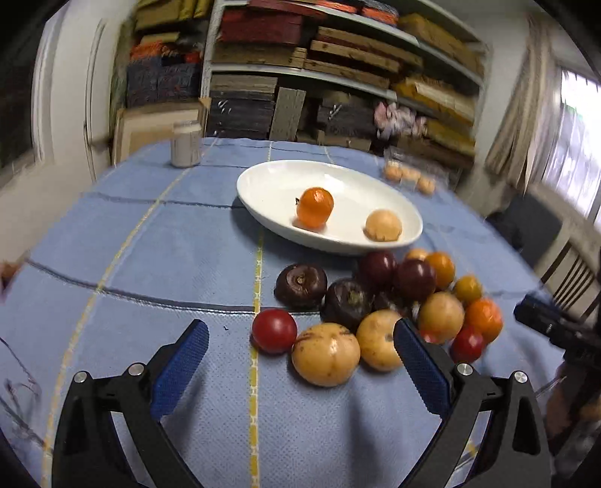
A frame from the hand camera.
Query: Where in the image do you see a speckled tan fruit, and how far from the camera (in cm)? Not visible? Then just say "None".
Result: (326, 354), 13.1 cm
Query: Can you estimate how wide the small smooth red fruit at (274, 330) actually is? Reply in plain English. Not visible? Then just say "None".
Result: It measures about 3.1 cm.
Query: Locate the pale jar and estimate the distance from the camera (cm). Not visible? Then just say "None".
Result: (186, 145), 36.2 cm
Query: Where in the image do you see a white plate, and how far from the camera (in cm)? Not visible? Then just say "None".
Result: (263, 188), 33.6 cm
